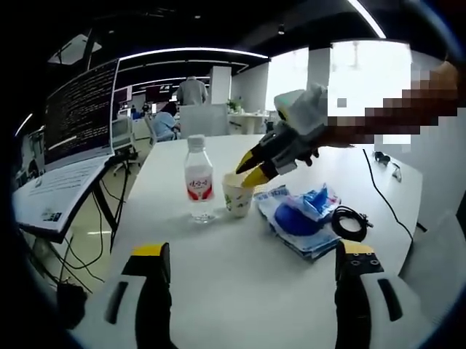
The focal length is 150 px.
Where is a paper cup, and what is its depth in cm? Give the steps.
Pixel: (238, 196)
Edges: (224, 195), (252, 195)
Apparent span = 252 - 224 = 28 px
Actual span ≈ 5.6 cm
Depth = focal length × actual span / apparent span = 150 × 5.6 / 28 = 30.0 cm
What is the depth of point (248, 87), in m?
4.90
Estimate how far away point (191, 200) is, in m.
0.27
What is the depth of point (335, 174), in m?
0.58
